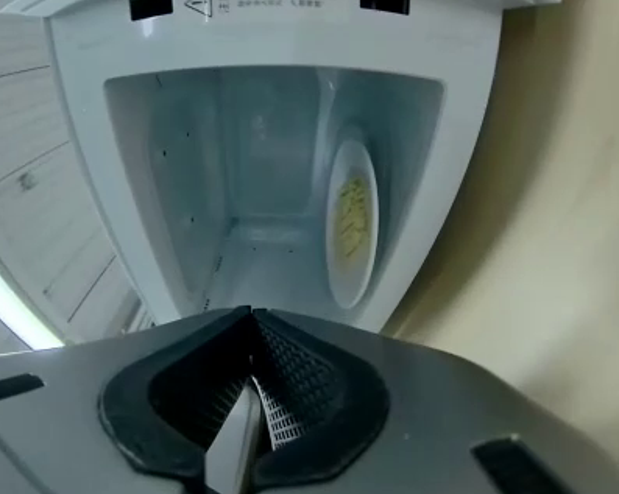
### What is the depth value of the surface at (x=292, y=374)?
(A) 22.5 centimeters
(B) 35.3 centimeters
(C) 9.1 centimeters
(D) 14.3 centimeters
(C) 9.1 centimeters

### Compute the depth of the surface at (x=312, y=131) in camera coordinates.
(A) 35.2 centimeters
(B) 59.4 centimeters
(A) 35.2 centimeters

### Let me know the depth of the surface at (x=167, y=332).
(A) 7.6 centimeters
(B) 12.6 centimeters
(A) 7.6 centimeters

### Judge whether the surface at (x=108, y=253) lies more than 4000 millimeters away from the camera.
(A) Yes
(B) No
(B) No

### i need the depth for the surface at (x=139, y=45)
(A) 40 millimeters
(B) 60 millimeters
(B) 60 millimeters

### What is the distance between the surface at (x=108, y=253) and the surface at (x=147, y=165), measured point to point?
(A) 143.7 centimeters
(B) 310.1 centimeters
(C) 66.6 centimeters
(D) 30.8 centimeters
(B) 310.1 centimeters

